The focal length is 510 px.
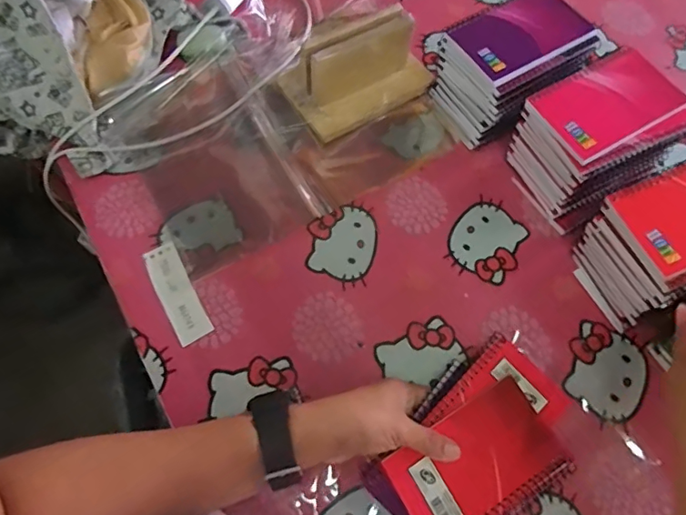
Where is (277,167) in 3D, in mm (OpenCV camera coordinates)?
(-69, -97, 557)

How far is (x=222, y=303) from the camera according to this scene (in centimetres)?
50.0

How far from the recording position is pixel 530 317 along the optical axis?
1.575ft

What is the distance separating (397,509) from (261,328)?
195mm

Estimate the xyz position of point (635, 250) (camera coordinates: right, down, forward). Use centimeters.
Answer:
(23.9, -0.6, 40.5)

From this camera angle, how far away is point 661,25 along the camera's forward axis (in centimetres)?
63.3

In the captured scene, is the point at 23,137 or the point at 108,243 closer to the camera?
the point at 108,243

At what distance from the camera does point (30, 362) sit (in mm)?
1480

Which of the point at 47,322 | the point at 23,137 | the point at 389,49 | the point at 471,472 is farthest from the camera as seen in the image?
the point at 47,322

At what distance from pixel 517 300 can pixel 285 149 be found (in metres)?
0.298

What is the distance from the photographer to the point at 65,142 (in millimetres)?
565

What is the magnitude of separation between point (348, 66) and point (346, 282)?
231 mm

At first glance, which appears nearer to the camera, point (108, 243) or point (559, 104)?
point (559, 104)

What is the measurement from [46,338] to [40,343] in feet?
0.063

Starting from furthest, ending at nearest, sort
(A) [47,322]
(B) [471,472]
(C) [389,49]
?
(A) [47,322] > (C) [389,49] > (B) [471,472]

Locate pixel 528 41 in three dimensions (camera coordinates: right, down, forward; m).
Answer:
(0.178, -0.207, 0.477)

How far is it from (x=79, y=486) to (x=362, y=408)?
0.621 ft

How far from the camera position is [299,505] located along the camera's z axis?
0.426 meters

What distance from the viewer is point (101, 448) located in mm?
361

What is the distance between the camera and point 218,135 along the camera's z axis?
59.5 centimetres

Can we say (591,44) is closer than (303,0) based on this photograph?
Yes

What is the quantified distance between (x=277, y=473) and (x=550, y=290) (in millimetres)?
301

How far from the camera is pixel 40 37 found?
54.6 centimetres
